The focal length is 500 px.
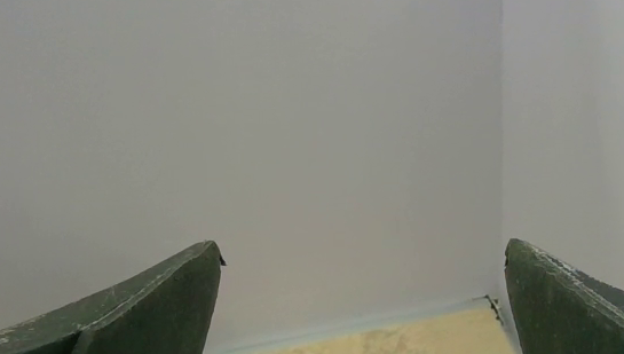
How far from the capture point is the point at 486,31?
70.8 cm

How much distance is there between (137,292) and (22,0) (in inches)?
27.52

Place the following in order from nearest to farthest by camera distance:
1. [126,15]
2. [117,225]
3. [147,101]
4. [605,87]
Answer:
[605,87], [126,15], [147,101], [117,225]

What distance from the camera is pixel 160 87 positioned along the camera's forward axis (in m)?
0.72

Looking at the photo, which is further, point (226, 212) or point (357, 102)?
point (226, 212)

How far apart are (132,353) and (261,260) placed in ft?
2.54

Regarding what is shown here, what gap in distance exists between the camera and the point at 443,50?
71.8 cm

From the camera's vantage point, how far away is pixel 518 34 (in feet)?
2.15

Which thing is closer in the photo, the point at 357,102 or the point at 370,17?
the point at 370,17

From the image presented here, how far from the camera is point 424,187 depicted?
81.6 cm

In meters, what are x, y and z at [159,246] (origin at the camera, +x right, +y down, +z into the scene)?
(-0.250, 0.117, 0.852)

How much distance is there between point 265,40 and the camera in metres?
0.70

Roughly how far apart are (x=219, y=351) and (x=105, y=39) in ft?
1.86

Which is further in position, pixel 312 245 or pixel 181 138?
pixel 312 245

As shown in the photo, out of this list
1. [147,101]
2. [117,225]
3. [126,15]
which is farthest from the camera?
[117,225]

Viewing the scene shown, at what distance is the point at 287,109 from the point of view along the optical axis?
747mm

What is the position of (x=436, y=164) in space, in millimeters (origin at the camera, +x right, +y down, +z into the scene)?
(205, -21, 799)

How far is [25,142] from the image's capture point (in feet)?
2.46

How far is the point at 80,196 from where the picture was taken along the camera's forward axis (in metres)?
0.79

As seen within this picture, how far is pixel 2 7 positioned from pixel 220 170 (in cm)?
34.1

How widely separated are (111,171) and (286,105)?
0.28m

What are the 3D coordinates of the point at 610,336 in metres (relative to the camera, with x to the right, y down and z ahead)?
(0.051, 0.027, 0.079)

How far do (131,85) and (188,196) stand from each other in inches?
7.30
